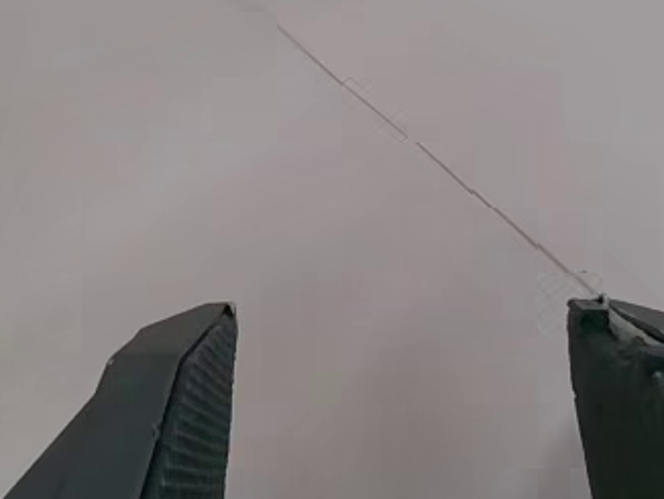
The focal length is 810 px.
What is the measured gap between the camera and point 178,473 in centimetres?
7.0

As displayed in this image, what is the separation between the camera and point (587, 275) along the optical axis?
25.8 cm

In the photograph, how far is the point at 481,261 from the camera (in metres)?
0.250

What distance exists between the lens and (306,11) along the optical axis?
0.280 meters

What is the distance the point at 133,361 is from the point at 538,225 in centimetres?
20.8

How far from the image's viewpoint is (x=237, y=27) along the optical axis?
0.877 feet

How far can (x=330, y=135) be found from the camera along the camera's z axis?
25.7cm

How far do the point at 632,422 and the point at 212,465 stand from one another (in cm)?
4.2

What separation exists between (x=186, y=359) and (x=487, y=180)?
20.4 cm

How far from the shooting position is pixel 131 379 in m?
0.075

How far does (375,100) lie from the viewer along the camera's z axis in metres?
0.270

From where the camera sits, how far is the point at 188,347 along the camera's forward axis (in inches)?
3.15

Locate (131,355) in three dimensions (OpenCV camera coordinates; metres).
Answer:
(-0.020, 0.010, 0.079)

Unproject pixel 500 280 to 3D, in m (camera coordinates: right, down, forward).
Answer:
(0.052, 0.009, 0.248)

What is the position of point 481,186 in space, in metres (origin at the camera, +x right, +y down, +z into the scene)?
(0.050, -0.021, 0.267)
